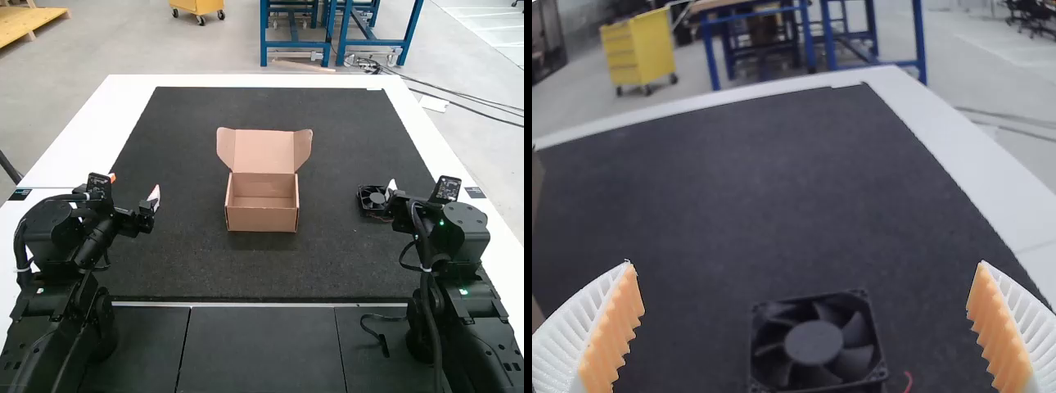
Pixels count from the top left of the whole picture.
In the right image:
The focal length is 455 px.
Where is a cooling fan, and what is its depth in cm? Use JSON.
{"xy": [815, 345], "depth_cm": 30.8}
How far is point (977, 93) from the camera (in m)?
3.40
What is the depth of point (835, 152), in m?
0.67
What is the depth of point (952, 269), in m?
0.40
